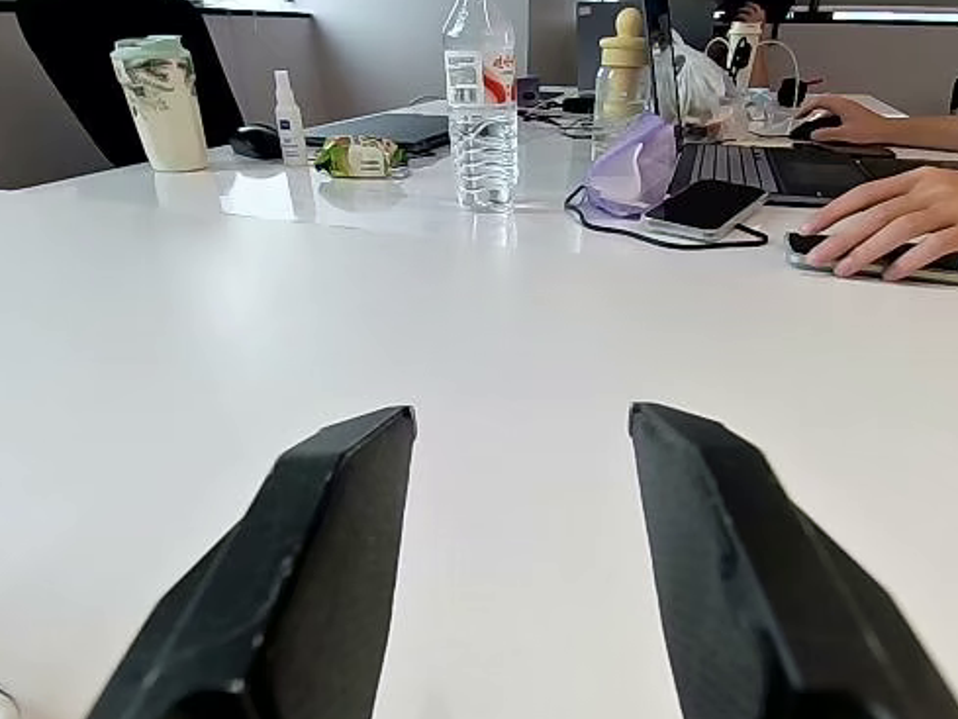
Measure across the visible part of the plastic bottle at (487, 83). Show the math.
True size ≈ 6.7 cm
Endpoints: (446, 85), (511, 83)
Size in the image = sqrt((511 - 446)^2 + (85 - 83)^2) = 65 px
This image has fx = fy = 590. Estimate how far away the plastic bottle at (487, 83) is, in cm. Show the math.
Depth = focal length * true size / size in the image = 590 * 6.7 / 65 = 60.8 cm
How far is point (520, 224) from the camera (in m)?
0.637
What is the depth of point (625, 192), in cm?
64.1
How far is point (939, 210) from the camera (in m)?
0.481
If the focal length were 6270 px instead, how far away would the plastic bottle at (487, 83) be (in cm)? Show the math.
Depth = focal length * true size / size in the image = 6270 * 6.7 / 65 = 646.3 cm
